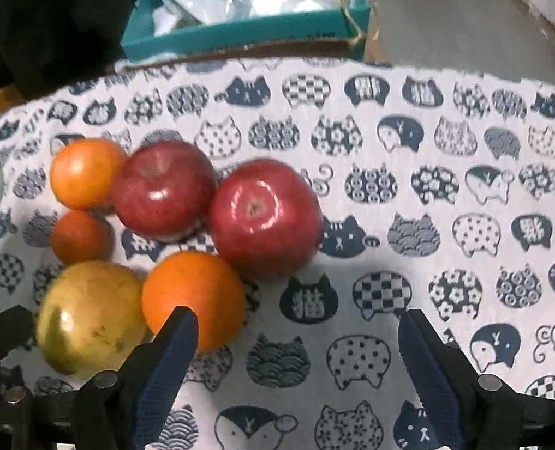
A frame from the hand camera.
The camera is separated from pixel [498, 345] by 18 centimetres.
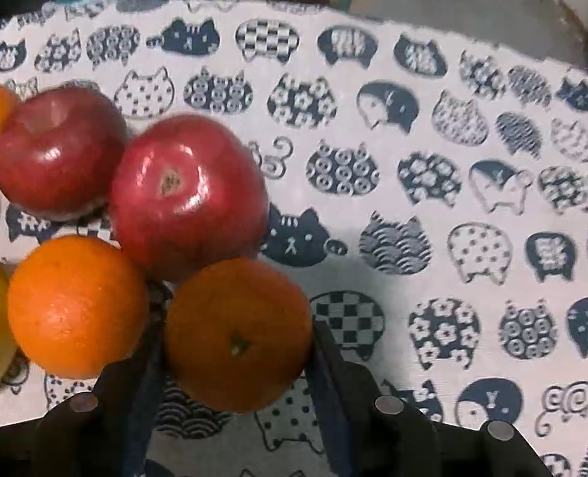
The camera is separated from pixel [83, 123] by 15 centimetres.
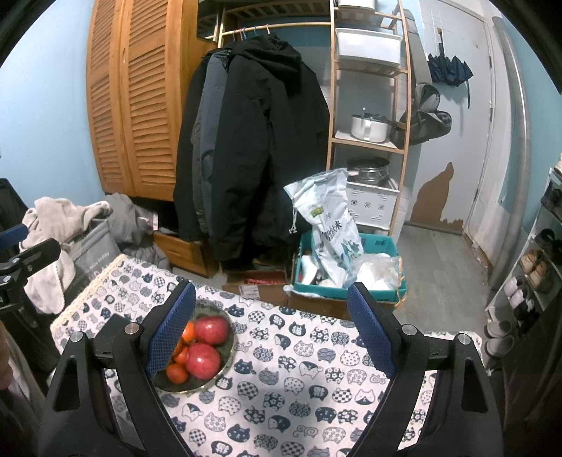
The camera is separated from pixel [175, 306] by 9 centimetres.
